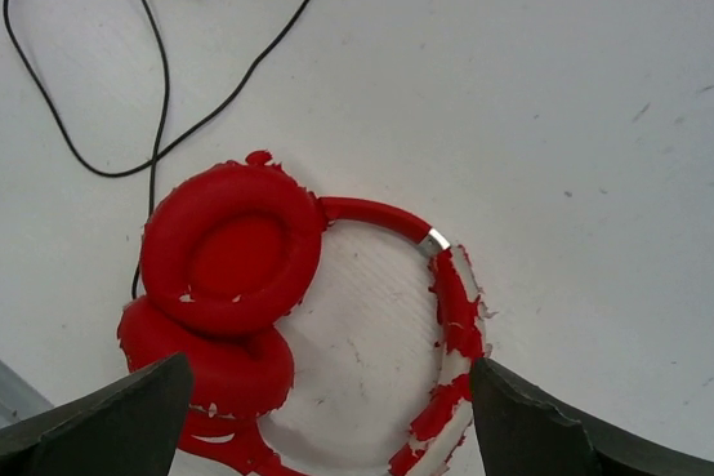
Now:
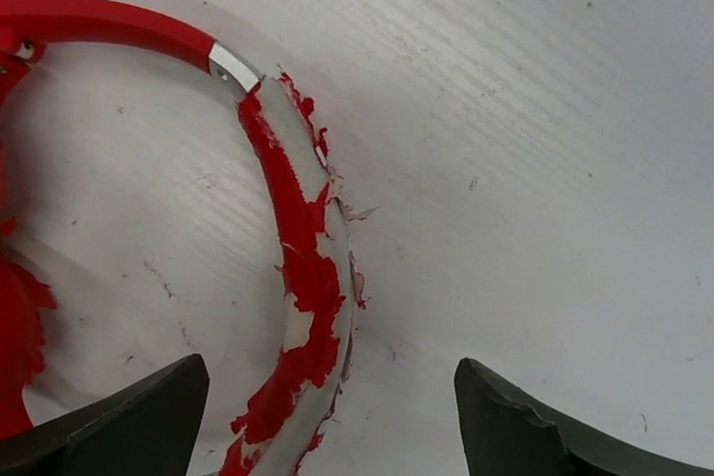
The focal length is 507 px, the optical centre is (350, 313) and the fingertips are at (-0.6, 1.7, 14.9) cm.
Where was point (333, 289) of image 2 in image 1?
[479, 347]
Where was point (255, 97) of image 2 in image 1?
[449, 251]
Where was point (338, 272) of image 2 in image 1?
[482, 339]
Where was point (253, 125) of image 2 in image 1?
[444, 264]
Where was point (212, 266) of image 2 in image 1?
[388, 344]
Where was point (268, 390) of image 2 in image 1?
[432, 407]
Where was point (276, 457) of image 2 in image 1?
[438, 448]
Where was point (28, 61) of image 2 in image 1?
[329, 226]
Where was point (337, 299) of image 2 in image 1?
[481, 353]
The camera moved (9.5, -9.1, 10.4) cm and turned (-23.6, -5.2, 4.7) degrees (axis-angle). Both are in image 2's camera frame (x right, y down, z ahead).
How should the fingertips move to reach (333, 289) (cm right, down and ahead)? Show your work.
In image 1: (479, 347)
Lens distortion: small
With the camera's turn undone = (479, 347) rotated by (23.6, 5.2, -4.7) degrees = (534, 114)
Disparity in x = 534 − 333 = 201 px
Pixels from centre = 534 − 350 = 184 px
Depth = (focal length × move right − pixels from centre × move ahead) / disparity = (507 × 9.5 − 184 × 10.4) / 201 = (4816.5 − 1913.6) / 201 = 2902.9 / 201 = 14.4 cm
Right of the camera = (x − centre x) × depth / focal length = (333 − 350) × 14.4 / 507 = -0.5 cm
Down from the camera = (y − centre y) × depth / focal length = (289 − 313) × 14.4 / 507 = -0.7 cm
Offset = (right, down, depth) − fingertips = (-0.5, -0.7, 14.4) − (-0.6, 1.7, 14.9) = (0.1, -2.4, -0.5) cm
Would closing now pinch that exact spot? no
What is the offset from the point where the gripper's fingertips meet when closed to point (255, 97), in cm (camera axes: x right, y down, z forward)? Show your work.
In image 1: (449, 251)
Lens distortion: small
With the camera's turn undone = (449, 251) rotated by (23.6, 5.2, -4.7) degrees = (502, -3)
Disparity in x = 502 − 255 = 247 px
Pixels from centre = 502 − 350 = 152 px
Depth = (focal length × move right − pixels from centre × move ahead) / disparity = (507 × 9.5 − 152 × 10.4) / 247 = (4816.5 − 1580.8) / 247 = 3235.7 / 247 = 13.1 cm
Right of the camera = (x − centre x) × depth / focal length = (255 − 350) × 13.1 / 507 = -2.5 cm
Down from the camera = (y − centre y) × depth / focal length = (97 − 313) × 13.1 / 507 = -5.6 cm
Offset = (right, down, depth) − fingertips = (-2.5, -5.6, 13.1) − (-0.6, 1.7, 14.9) = (-1.9, -7.3, -1.8) cm
Would closing now pinch that exact spot? no
